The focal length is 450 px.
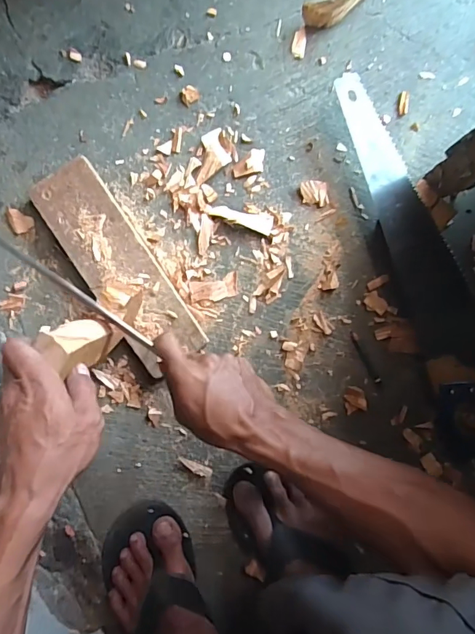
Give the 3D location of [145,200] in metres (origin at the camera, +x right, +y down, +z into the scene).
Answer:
(-0.116, -0.146, 0.567)

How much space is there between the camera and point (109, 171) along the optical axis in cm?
56.5

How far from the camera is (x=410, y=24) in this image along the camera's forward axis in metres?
0.57

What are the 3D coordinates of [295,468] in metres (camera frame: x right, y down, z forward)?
(0.049, 0.129, 0.382)

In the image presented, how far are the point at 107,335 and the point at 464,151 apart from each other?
43.0 cm

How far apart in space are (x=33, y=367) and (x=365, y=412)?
0.39 meters

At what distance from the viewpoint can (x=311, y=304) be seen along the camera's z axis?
57.1 centimetres

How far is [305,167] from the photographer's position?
1.873 ft

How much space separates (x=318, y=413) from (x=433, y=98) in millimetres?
425

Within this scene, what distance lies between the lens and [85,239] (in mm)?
540

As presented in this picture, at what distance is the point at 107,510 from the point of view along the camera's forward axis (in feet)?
1.86

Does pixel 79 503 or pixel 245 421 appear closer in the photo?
pixel 245 421

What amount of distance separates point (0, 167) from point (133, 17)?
250 millimetres

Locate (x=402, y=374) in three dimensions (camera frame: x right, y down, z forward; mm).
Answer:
(207, 72, 566)

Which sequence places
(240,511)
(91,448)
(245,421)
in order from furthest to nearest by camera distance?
(240,511) > (245,421) > (91,448)

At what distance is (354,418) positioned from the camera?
0.57 metres

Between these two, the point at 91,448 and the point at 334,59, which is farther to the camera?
the point at 334,59

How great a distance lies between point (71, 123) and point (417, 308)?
48.9 cm

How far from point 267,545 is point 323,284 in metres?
0.32

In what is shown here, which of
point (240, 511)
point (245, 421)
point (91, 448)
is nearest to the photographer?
point (91, 448)

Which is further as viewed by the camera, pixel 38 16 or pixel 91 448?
pixel 38 16

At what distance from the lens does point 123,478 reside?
56.7 cm

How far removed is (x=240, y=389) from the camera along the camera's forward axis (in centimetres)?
42.4
